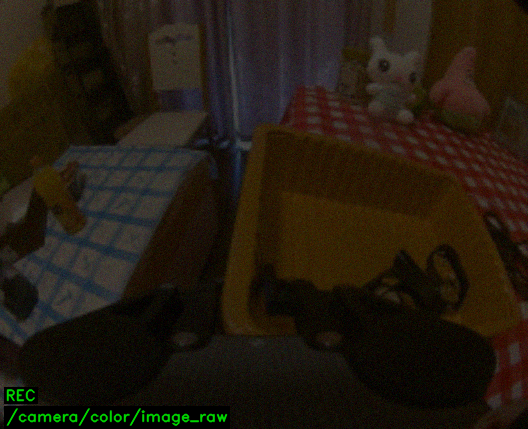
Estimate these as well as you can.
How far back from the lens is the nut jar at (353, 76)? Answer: 477 mm
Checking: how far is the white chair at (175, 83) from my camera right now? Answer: 1215 mm
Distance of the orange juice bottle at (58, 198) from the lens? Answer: 532 mm
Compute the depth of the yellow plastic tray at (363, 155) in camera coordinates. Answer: 240 mm
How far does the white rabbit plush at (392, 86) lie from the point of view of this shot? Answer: 416 mm
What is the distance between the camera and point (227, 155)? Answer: 1713 mm
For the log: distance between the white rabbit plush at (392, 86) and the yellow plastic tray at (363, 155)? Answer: 320 mm
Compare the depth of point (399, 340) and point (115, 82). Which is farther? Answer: point (115, 82)
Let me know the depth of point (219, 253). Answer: 1155 mm
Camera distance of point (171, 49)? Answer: 1084 mm
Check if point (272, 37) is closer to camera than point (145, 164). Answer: no
